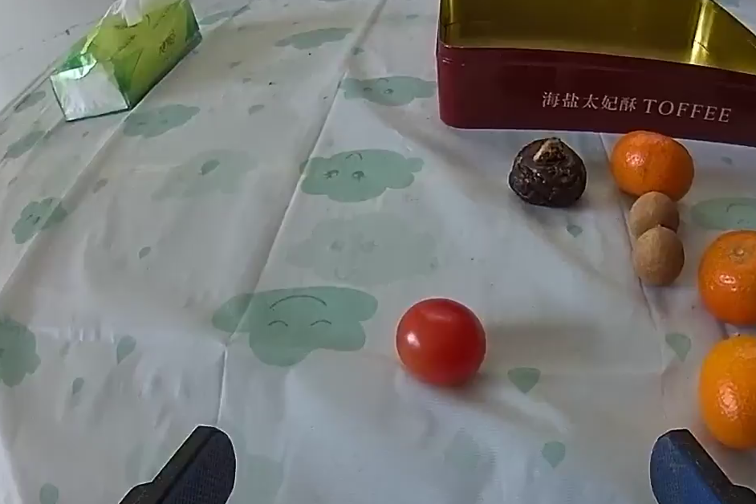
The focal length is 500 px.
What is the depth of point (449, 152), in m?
0.27
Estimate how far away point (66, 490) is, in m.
0.14
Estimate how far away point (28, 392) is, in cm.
17.4
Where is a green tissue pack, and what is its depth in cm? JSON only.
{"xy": [147, 30], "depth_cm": 34.0}
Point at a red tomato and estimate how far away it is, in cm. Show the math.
Pixel: (441, 343)
Edge pixels: (396, 342), (485, 342)
Span in the image = 485 − 396 = 89 px
Actual span ≈ 3.0 cm
Distance from the camera = focal length × actual span ÷ span in the image = 500 × 3.0 ÷ 89 = 16.9 cm
